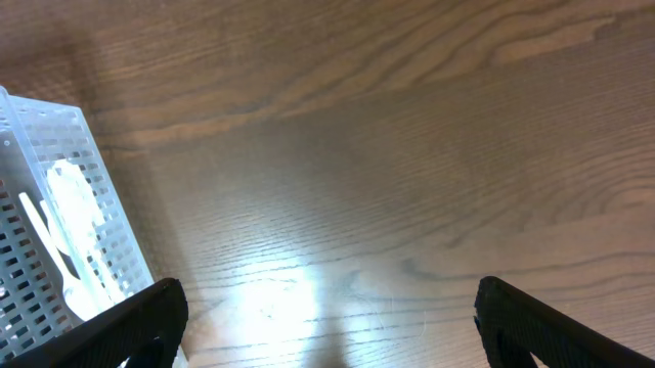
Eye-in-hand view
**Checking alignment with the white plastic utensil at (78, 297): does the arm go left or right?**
I'd say left.

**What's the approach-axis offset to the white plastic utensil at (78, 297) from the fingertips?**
About 208 mm along the axis.

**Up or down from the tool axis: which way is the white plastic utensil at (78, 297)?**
Shift down.

